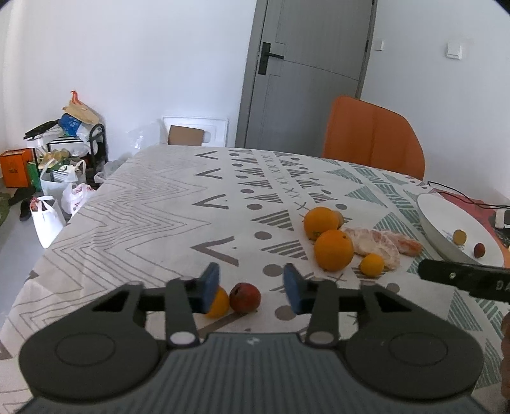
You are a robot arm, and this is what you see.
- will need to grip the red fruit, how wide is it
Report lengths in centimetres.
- Approximately 2.4 centimetres.
